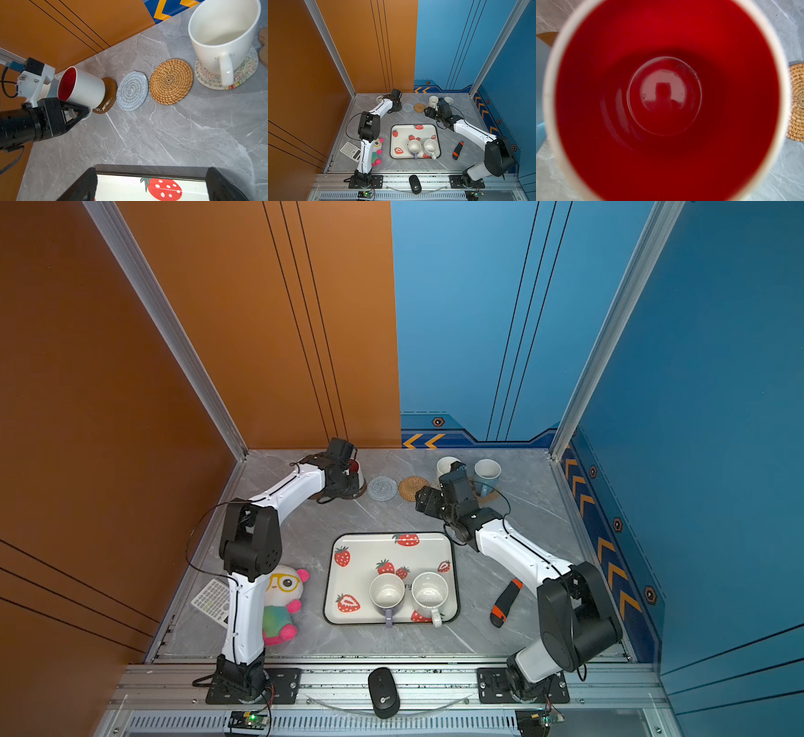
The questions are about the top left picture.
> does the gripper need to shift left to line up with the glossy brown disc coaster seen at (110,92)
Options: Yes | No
Yes
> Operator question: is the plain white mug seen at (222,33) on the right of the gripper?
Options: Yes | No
Yes
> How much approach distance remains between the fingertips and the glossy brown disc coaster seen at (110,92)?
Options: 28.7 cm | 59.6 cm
28.7 cm
